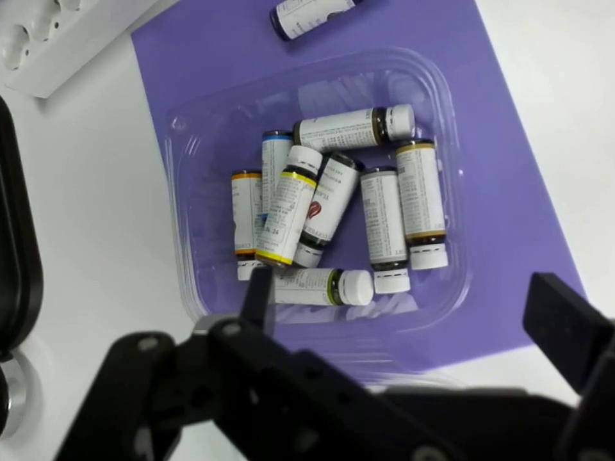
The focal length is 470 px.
the yellow-banded bottle near x=287, y=221 compared to the box near x=218, y=134, nearer - the yellow-banded bottle
closest to lens, the surface at x=198, y=60 or the mat near x=508, y=211 - the mat near x=508, y=211
the surface at x=307, y=242 z-depth - 12.3 in
measured depth of the surface at x=612, y=138 - 10.3 in
nearest pick (the surface at x=271, y=291, the surface at x=487, y=278) - the surface at x=271, y=291
viewer distance to the surface at x=191, y=37 - 15.1 in
